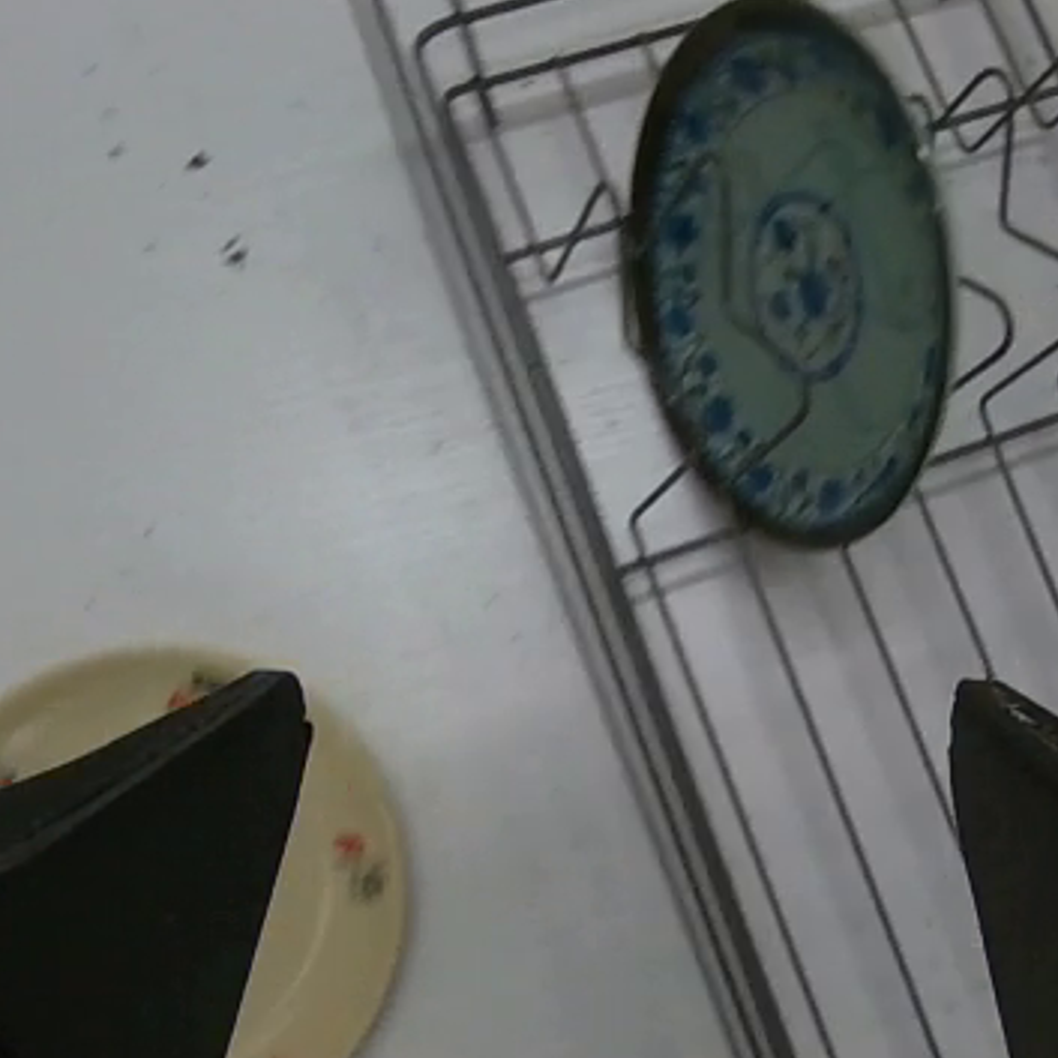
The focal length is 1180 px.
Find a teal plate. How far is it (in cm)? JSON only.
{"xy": [798, 265], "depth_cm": 33.3}
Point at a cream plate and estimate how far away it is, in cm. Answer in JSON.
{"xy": [340, 876], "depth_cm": 36.6}
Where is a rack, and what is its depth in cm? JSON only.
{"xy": [585, 520], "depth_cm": 39.2}
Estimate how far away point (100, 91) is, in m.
0.404
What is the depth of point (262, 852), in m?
0.137
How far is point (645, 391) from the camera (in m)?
0.401
